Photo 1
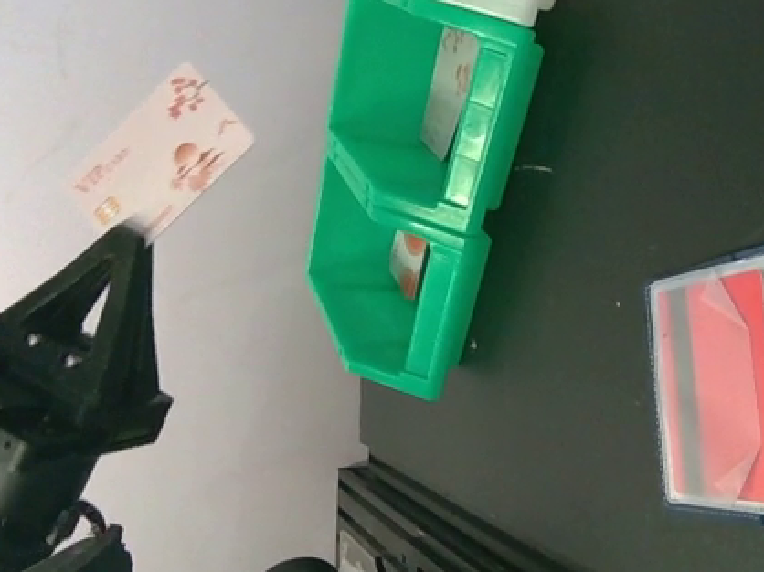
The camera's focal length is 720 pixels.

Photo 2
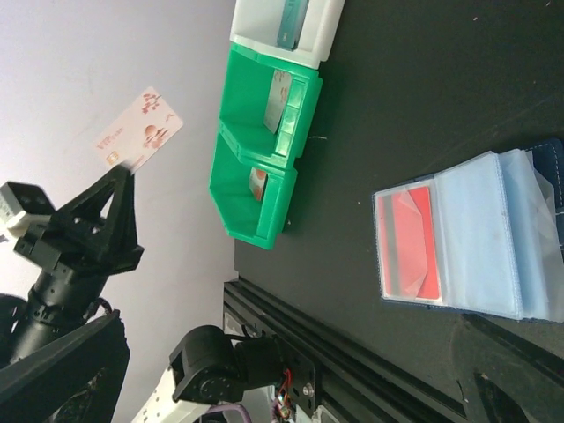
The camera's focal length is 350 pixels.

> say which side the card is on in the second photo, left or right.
left
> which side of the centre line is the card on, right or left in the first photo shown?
left
